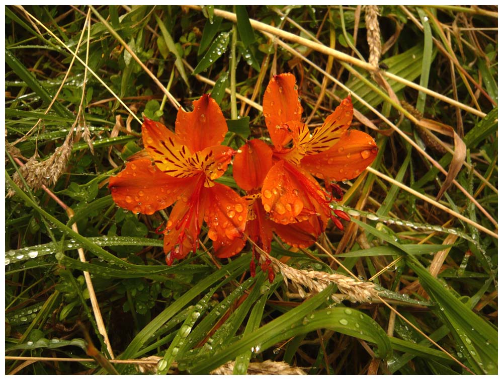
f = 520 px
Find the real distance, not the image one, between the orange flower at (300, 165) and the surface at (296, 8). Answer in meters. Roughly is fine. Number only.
0.14

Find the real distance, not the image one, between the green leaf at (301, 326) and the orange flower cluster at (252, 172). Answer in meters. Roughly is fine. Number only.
0.07

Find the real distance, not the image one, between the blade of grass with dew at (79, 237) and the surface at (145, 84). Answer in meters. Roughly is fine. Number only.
0.11

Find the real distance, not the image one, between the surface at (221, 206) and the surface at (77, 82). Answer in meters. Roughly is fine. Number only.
0.13

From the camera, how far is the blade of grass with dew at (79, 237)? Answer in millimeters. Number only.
215

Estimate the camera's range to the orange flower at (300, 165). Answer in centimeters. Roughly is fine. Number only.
20

